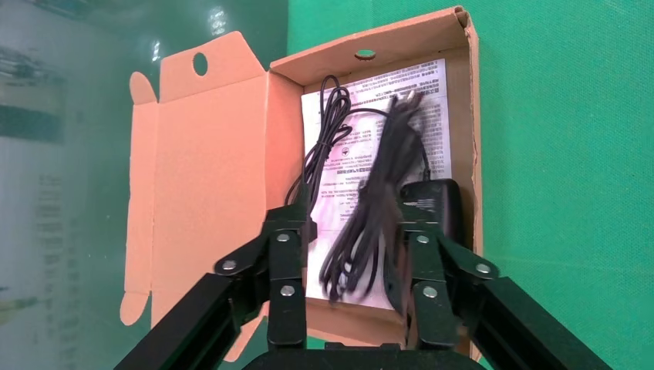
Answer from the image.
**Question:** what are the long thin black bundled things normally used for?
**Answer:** They're normally used to carry power or data between devices.

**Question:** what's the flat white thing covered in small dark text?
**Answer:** a printed sheet of paper

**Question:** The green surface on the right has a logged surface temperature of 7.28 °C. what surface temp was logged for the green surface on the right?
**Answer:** 7.28 °C

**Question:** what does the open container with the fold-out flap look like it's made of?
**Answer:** It looks like it's made of brown cardboard.

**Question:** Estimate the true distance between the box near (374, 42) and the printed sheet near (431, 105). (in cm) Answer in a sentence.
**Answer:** Between the box near (374, 42) and the printed sheet near (431, 105), the distance is 6.2 centimetres.

